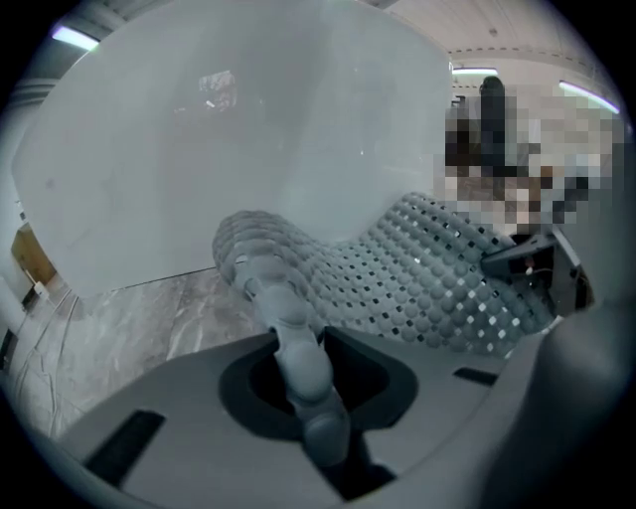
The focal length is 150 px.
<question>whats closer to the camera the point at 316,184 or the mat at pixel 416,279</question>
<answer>The mat at pixel 416,279.</answer>
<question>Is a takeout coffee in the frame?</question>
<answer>No.</answer>
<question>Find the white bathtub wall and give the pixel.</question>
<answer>248,129</answer>
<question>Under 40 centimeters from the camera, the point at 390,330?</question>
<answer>Yes.</answer>
